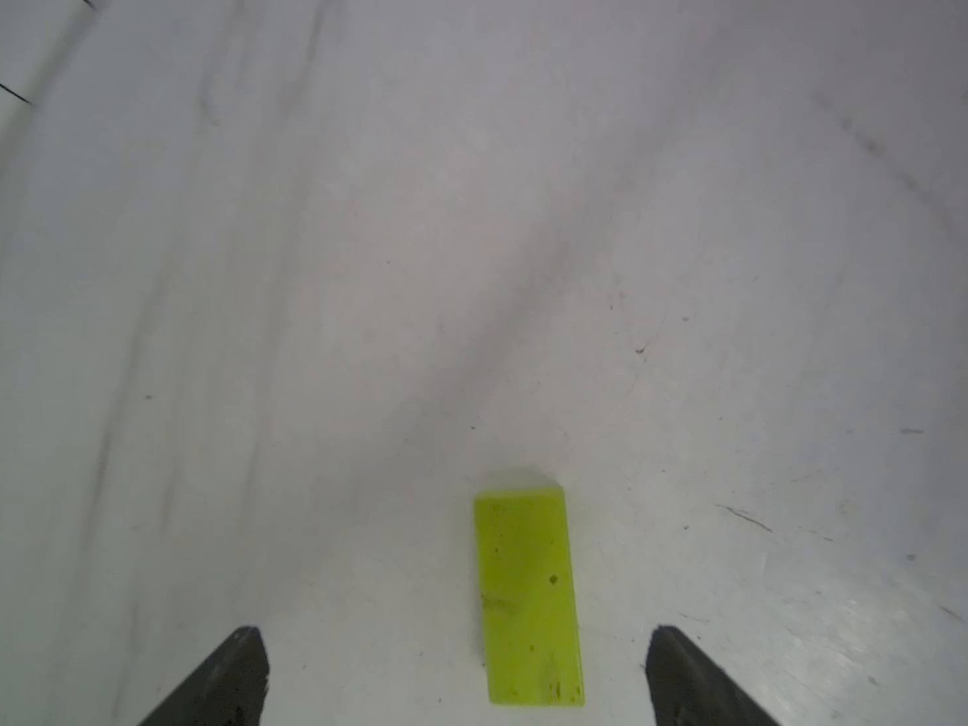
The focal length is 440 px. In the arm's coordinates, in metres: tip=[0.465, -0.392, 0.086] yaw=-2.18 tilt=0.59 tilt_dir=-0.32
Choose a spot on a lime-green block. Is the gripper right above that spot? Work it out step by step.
Lime-green block: pixel (531, 594)
Going straight down, the gripper lands at: (472, 583)
Gap right in the picture ≈ 0.018 m
Gap up in the picture ≈ -0.002 m
Picture right, in the arm's axes = (cos(yaw), sin(yaw)) = (cos(-2.18), sin(-2.18)) = (-0.572, -0.820)
Picture up, in the arm's axes = (-sin(yaw), cos(yaw)) = (0.820, -0.572)
Move = gap right · picture right + gap up · picture up = 0.018 · (-0.572, -0.820) + (-0.002) · (0.820, -0.572) = (-0.012, -0.014) m
Goal = tip + move = (0.465, -0.392) + (-0.012, -0.014) = (0.453, -0.406) m
Length of the move = √((-0.012)² + (-0.014)²) = 0.018 m
Lined up (within 0.02 m)? 0.018 < 0.02, so yes
